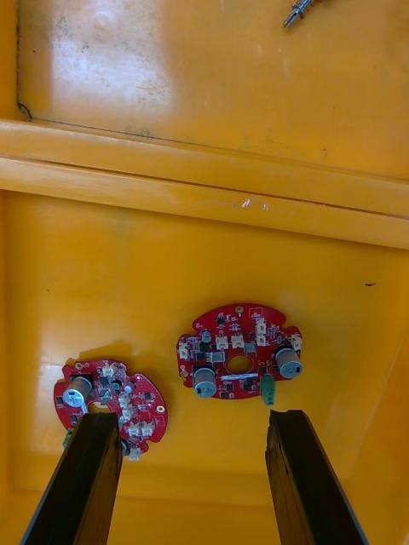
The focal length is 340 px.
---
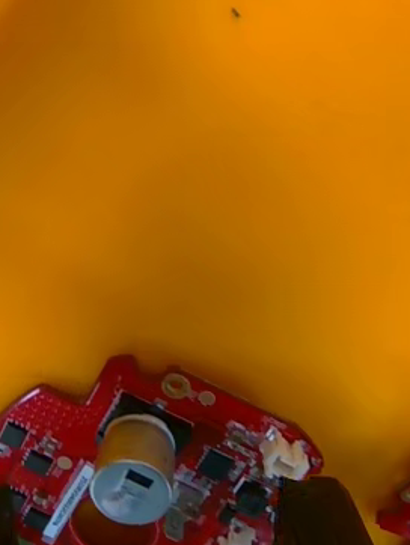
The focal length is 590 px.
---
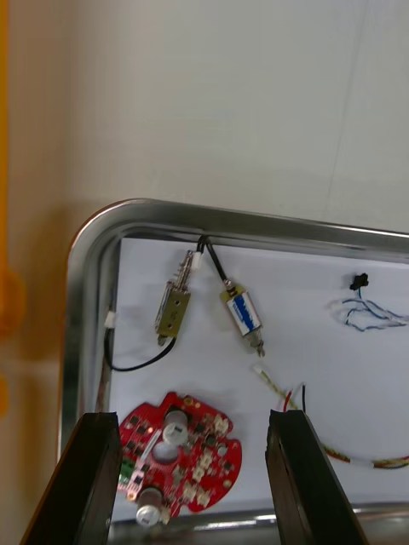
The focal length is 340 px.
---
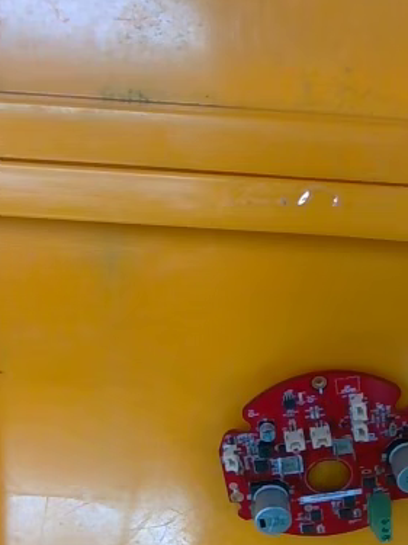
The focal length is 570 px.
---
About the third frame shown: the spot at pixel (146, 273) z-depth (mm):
205
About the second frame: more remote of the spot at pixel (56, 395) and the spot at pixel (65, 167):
spot at pixel (56, 395)
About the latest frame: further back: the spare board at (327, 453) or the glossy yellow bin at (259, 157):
spare board
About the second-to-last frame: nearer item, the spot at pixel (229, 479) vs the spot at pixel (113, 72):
spot at pixel (113, 72)
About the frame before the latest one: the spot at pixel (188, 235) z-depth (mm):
200
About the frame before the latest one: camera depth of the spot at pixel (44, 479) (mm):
230
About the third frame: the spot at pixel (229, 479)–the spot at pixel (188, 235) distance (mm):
176
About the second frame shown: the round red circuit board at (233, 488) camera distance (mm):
136
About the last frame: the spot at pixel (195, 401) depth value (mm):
248
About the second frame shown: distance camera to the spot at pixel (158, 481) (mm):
116
